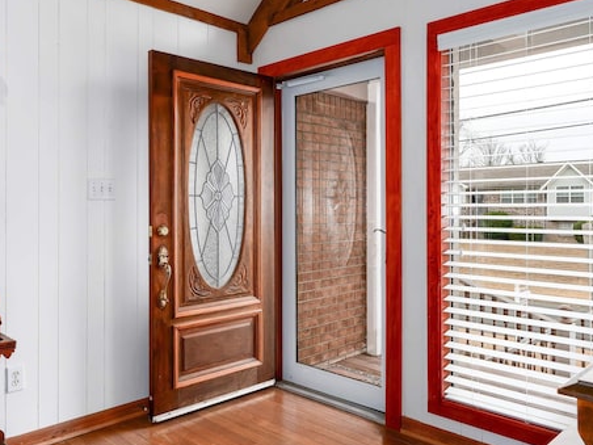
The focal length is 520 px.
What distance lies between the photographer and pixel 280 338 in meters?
3.58

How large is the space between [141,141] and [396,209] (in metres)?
1.51

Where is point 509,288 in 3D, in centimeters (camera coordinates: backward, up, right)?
(-246, -30, 97)

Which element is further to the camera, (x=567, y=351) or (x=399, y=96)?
(x=399, y=96)

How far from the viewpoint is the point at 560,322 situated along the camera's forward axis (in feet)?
7.68

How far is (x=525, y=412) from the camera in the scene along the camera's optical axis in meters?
2.42

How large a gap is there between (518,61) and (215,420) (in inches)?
94.2

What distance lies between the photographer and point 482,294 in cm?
257

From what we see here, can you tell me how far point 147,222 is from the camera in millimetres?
3047

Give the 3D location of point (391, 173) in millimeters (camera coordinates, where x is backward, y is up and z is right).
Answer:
(-2827, 261, 506)

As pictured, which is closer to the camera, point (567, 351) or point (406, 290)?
point (567, 351)

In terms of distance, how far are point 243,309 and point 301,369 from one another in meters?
0.60

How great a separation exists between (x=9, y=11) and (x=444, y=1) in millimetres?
2149

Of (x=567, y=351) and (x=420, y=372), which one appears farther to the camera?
(x=420, y=372)

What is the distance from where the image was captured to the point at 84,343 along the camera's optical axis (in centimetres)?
277

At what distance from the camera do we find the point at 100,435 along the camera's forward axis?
2.71 metres

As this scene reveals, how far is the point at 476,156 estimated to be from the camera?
2.57 metres

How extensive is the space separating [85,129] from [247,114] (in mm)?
1013

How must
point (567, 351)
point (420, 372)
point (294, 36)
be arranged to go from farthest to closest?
point (294, 36)
point (420, 372)
point (567, 351)

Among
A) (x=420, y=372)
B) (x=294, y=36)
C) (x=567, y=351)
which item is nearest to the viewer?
(x=567, y=351)

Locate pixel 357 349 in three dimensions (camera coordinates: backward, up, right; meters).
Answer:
(-3.29, -0.79, 0.37)

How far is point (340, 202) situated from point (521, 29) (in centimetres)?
143

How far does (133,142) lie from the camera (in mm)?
2958
